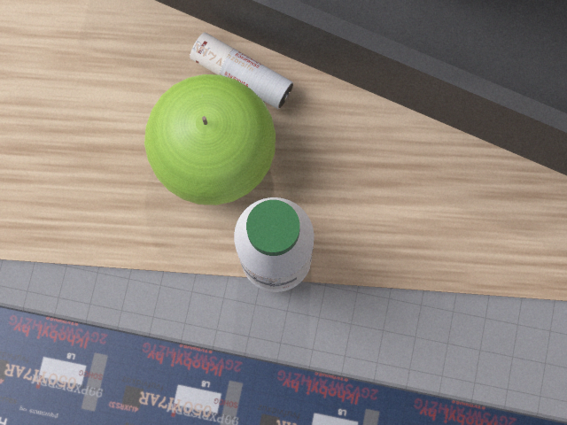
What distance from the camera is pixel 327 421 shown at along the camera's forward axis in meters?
1.26

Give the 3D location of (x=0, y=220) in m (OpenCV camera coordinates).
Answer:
(-0.189, 0.006, 0.686)

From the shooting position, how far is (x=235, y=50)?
690 mm

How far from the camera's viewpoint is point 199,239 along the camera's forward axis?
0.68 meters

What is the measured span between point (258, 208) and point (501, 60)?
0.23 m

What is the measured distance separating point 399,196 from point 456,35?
0.12 m

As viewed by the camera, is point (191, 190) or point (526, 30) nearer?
point (191, 190)

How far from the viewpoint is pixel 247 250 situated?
1.943 feet

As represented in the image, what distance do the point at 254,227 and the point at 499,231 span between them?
0.635 feet

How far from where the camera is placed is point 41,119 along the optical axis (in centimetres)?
70.0

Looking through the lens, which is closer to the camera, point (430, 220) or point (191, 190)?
point (191, 190)

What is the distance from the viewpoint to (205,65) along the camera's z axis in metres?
0.69

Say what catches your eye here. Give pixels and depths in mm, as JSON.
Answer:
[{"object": "bottle", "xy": [275, 243], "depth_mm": 570}]

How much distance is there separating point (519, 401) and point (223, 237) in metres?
0.22

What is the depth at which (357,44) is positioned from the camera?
2.067 feet

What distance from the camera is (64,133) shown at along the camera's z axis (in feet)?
2.29

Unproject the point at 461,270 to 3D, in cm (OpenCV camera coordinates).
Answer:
(11.7, 3.8, 67.7)

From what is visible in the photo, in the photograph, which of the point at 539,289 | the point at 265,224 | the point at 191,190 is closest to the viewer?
the point at 265,224
